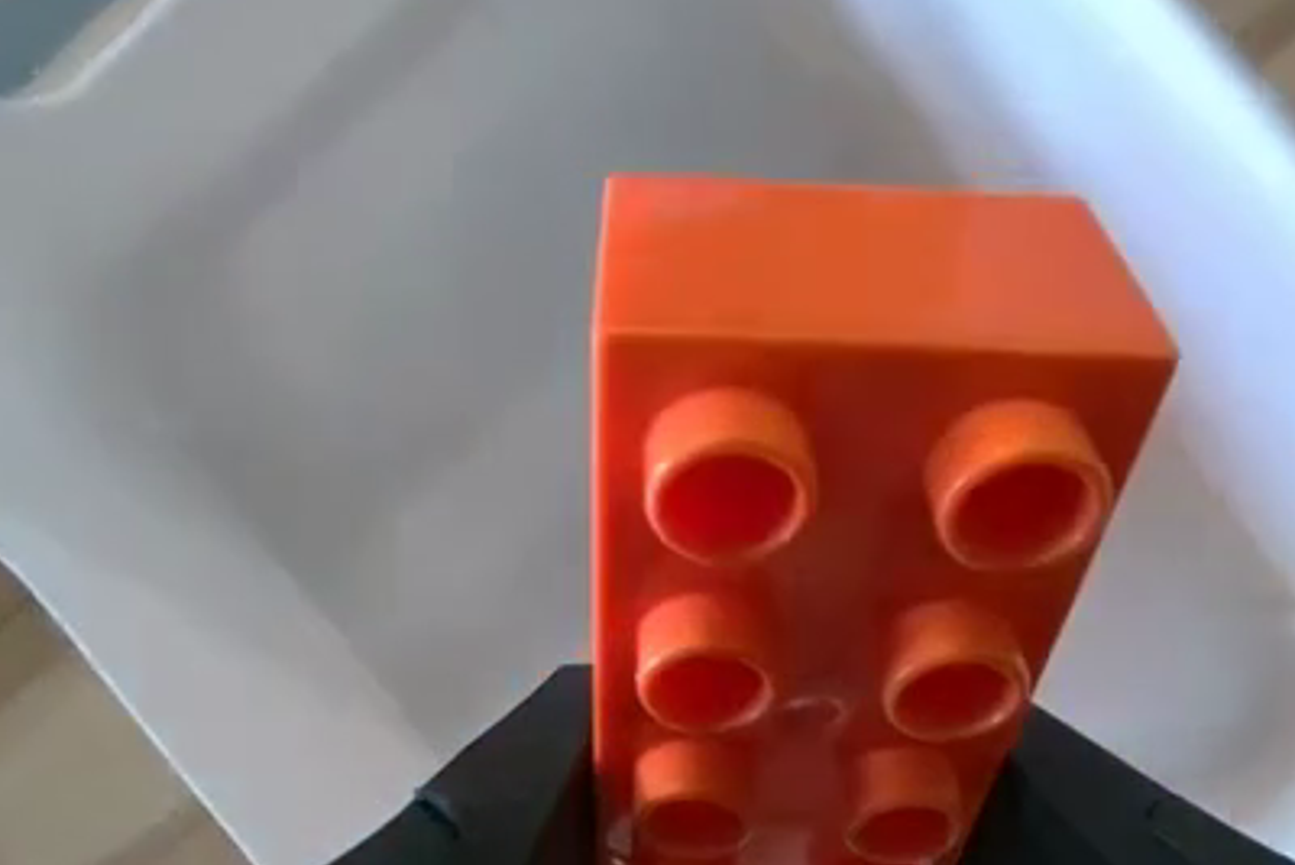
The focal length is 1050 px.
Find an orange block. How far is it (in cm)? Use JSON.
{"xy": [888, 361], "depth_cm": 5.9}
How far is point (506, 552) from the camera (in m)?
0.180
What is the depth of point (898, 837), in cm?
8.3
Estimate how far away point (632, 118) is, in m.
0.172
